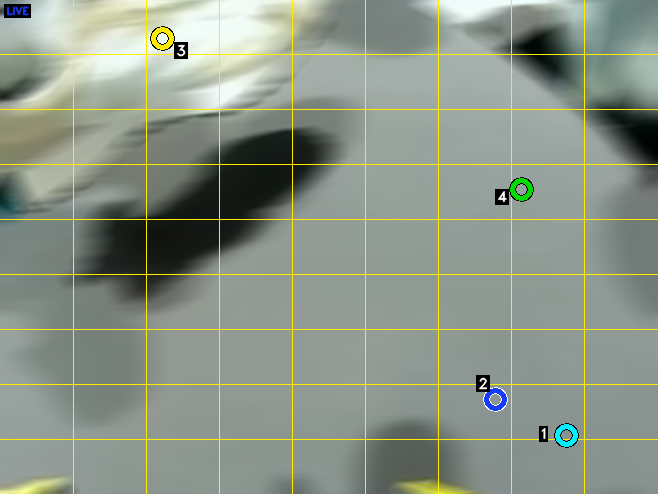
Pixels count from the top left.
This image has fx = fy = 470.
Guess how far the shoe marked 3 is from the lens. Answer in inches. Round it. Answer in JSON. {"result_in": 11}
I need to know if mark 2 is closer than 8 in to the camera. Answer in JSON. {"result": false}
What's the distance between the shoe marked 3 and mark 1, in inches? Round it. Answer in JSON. {"result_in": 16}
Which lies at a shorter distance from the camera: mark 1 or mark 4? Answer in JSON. {"result": "mark 1"}
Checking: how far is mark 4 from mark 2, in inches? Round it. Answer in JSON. {"result_in": 8}
